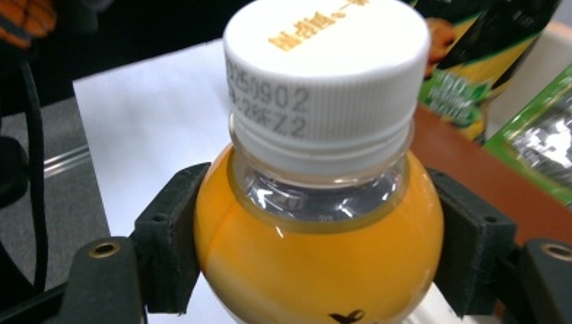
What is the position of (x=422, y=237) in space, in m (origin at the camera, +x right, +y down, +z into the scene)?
(0.031, 0.017, 0.072)

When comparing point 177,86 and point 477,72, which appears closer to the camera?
point 477,72

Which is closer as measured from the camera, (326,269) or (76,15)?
(326,269)

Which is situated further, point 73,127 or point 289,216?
point 73,127

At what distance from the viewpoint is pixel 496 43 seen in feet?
0.706

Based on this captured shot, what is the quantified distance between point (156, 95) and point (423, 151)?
0.873ft

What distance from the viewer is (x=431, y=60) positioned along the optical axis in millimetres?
239

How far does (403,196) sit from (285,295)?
0.111 feet

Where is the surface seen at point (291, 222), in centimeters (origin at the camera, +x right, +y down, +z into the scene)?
(0.1, 1.3, 6.6)

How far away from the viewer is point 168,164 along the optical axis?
0.882 feet

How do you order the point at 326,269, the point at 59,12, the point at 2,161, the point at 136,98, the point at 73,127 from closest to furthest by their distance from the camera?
the point at 326,269
the point at 59,12
the point at 2,161
the point at 136,98
the point at 73,127

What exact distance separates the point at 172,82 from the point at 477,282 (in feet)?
1.113

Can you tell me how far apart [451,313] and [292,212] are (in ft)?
0.561

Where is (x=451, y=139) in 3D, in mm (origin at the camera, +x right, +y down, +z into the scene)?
(104, -14, 201)

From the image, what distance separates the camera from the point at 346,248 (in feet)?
0.214

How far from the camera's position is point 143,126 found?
0.985 ft

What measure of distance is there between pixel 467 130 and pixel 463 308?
203mm

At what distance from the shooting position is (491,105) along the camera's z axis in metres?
0.267

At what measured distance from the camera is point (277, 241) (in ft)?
0.218

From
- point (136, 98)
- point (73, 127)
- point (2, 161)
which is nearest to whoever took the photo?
point (2, 161)

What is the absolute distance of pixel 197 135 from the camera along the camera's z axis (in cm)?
29.1

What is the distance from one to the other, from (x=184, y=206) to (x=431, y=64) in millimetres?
226

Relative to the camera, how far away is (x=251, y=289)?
69 mm
